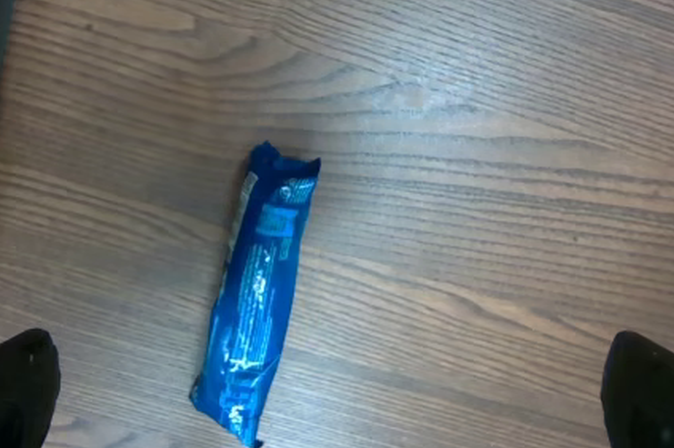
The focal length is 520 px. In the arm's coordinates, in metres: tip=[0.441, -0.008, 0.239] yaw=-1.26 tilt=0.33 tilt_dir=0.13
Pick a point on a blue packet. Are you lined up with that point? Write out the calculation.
Blue packet: pixel (251, 310)
Spot straight below the gripper: (299, 189)
Error right in the image: about -0.028 m
Error up in the image: about -0.074 m
Image right, in the arm's axes = (cos(yaw), sin(yaw)) = (cos(-1.26), sin(-1.26)) = (0.306, -0.952)
Image up, in the arm's axes = (-sin(yaw), cos(yaw)) = (0.952, 0.306)
Move = error right * image right + error up * image up = -0.028 * (0.306, -0.952) + (-0.074) * (0.952, 0.306) = (-0.079, 0.004) m
New position = tip + move = (0.441, -0.008) + (-0.079, 0.004) = (0.362, -0.004) m
Length of the move = sqrt((-0.079)^2 + 0.004^2) = 0.079 m
Lined up (within 0.02 m)? 0.079 >= 0.02, so no
